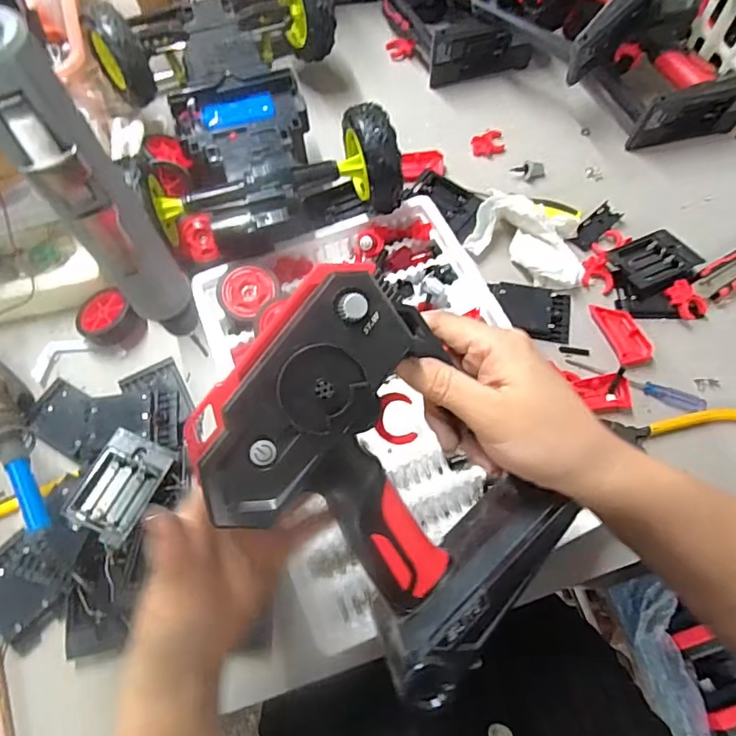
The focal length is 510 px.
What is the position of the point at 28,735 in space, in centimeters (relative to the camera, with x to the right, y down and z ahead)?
(-25.1, 27.2, 37.6)

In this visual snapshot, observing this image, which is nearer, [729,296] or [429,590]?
[429,590]

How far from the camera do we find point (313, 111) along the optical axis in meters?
0.622

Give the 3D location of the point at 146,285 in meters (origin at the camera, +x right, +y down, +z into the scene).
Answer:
(-0.120, -0.045, 0.277)

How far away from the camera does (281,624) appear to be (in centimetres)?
40.3

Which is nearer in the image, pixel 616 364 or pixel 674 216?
pixel 616 364

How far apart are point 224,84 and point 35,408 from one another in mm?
366

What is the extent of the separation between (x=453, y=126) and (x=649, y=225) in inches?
9.90

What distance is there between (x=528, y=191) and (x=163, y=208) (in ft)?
1.274

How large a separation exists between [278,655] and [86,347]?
1.112ft

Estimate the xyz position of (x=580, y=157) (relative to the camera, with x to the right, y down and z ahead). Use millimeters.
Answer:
(244, -241, 584)

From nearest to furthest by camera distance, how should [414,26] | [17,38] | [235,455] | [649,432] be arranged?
[17,38]
[235,455]
[649,432]
[414,26]

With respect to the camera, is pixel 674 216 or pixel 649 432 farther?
pixel 674 216

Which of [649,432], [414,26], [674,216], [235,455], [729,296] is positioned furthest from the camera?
[414,26]

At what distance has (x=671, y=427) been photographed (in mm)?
450

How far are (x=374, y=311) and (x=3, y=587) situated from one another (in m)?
0.386

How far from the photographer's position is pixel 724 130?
600 millimetres

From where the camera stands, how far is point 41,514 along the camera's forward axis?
34.5 centimetres

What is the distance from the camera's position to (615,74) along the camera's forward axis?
0.576 metres

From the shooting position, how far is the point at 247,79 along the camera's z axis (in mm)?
523

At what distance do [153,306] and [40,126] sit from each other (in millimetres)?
121

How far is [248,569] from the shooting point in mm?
288

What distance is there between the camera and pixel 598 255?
0.526 m
